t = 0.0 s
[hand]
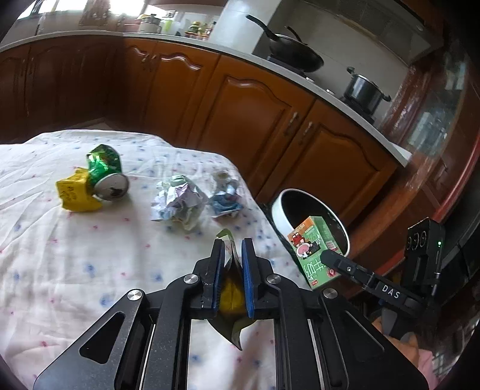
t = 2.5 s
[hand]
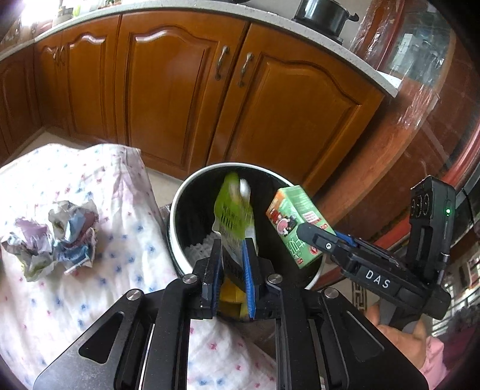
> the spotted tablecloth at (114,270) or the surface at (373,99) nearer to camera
The spotted tablecloth at (114,270)
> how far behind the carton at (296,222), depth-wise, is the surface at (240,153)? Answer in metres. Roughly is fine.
~0.46 m
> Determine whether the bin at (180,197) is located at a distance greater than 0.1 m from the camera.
Yep
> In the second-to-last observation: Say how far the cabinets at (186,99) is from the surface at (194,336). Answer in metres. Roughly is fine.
~0.93 m
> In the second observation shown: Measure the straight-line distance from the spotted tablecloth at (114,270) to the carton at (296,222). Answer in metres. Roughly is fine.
~0.19 m
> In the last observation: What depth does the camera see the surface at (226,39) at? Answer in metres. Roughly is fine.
~0.37 m
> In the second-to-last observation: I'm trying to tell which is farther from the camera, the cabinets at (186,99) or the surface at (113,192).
The cabinets at (186,99)
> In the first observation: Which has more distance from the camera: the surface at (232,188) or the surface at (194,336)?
The surface at (232,188)
